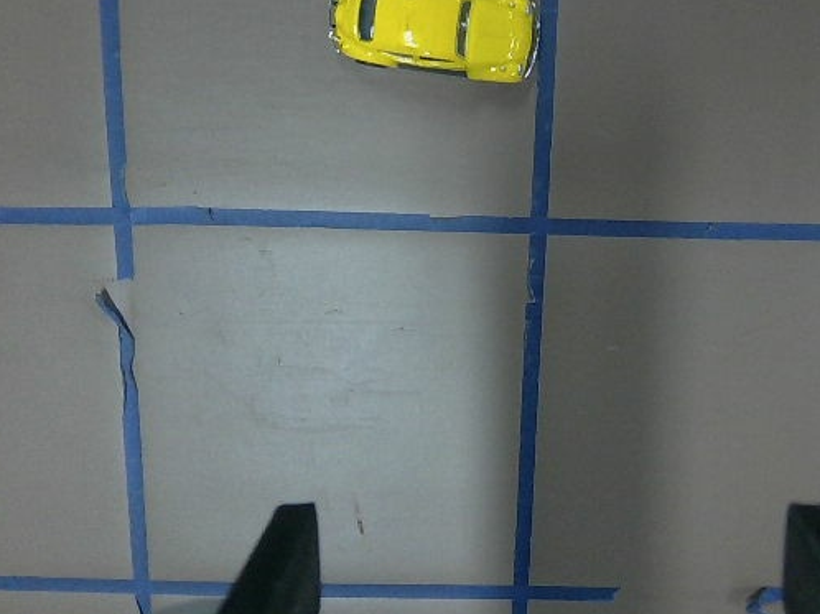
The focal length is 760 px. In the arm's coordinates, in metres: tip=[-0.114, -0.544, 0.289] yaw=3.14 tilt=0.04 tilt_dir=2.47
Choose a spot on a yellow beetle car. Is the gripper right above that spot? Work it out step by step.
Yellow beetle car: pixel (389, 20)
Where the gripper would land: (494, 277)
Offset right in the picture ~ -0.053 m
Offset up in the picture ~ 0.144 m
Picture right, in the arm's axes = (cos(yaw), sin(yaw)) = (cos(3.14), sin(3.14)) = (-1.000, 0.002)
Picture up, in the arm's axes = (-sin(yaw), cos(yaw)) = (-0.002, -1.000)
Move = offset right * picture right + offset up * picture up = -0.053 * (-1.000, 0.002) + 0.144 * (-0.002, -1.000) = (0.053, -0.144) m
Target = tip + move = (-0.114, -0.544) + (0.053, -0.144) = (-0.061, -0.688) m
Length of the move = sqrt(0.053**2 + (-0.144)**2) = 0.153 m
Lined up (within 0.02 m)? 0.153 >= 0.02, so no
